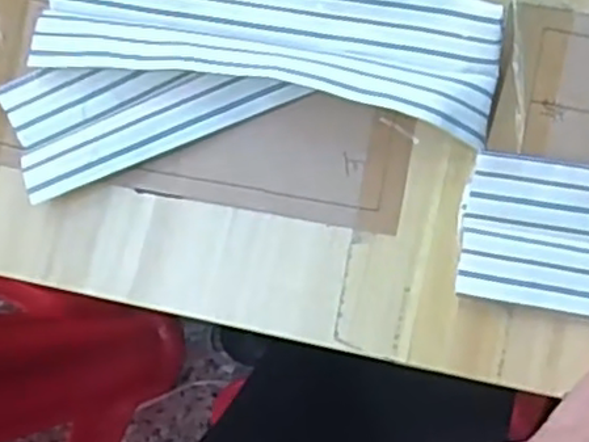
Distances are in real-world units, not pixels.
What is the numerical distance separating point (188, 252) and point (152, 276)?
0.02 m

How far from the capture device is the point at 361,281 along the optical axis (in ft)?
0.99

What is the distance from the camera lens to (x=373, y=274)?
0.30 meters

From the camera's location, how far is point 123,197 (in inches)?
12.43

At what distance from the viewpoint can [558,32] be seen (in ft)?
0.99

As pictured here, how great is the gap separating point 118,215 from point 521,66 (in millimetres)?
160

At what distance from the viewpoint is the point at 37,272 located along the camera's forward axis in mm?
317

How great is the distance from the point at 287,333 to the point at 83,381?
0.60 metres

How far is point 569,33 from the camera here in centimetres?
30.3

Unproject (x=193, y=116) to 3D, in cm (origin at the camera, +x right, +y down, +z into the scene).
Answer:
(-3.7, -3.8, 30.6)

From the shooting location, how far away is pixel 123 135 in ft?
1.01

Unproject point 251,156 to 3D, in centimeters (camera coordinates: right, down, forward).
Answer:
(-1.6, -2.4, 31.1)

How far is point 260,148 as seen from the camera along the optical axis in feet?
1.02

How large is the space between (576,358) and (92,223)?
184 mm

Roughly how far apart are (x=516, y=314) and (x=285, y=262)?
0.282 ft

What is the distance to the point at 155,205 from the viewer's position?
1.034ft

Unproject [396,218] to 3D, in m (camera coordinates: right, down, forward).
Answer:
(0.038, -0.001, 0.303)

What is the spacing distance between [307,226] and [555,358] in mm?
101
